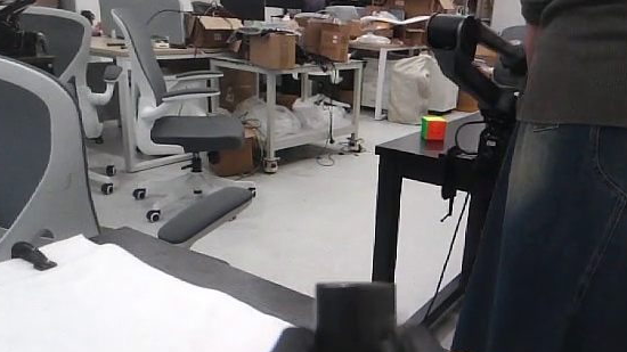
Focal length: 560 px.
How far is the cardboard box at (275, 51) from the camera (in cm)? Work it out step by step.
Actual size: about 27.4 cm
Opposite edges: (250, 51), (294, 51)
Size in the image = 294 - 250 = 44 px
Distance = focal length * actual size / size in the image = 560 * 27.4 / 44 = 348.7 cm
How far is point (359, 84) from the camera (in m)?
4.29
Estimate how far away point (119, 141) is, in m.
3.44
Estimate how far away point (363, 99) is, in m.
5.50
